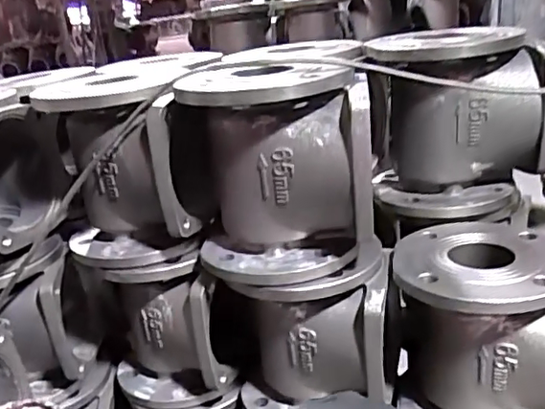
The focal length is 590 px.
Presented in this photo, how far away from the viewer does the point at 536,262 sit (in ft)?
1.888

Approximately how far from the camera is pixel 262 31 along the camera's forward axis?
1.433 m

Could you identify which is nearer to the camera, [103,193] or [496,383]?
[496,383]

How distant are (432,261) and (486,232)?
9.3 centimetres

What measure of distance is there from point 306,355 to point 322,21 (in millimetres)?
932

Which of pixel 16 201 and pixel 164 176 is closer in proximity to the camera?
pixel 164 176

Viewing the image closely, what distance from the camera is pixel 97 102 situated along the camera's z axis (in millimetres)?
589

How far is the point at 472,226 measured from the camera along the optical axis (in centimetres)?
65.6

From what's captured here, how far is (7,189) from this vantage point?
0.813 meters

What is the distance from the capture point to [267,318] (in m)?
0.638

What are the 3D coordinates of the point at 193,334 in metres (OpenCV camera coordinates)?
(-0.092, 0.152, 0.681)

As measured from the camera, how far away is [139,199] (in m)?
0.650

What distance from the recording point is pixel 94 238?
2.332 feet

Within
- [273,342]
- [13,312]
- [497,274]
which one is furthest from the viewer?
[13,312]

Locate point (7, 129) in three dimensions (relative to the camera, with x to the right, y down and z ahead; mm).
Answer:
(-290, -81, 646)

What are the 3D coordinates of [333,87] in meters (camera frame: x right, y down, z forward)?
(0.055, -0.104, 0.537)

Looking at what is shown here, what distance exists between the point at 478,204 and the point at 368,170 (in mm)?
212

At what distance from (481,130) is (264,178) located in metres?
0.270

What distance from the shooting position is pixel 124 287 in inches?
33.37

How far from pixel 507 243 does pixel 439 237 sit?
0.069 m

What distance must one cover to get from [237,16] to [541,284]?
0.995 metres

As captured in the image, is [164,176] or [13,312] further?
[13,312]

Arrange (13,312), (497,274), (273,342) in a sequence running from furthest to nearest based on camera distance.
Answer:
(13,312)
(273,342)
(497,274)
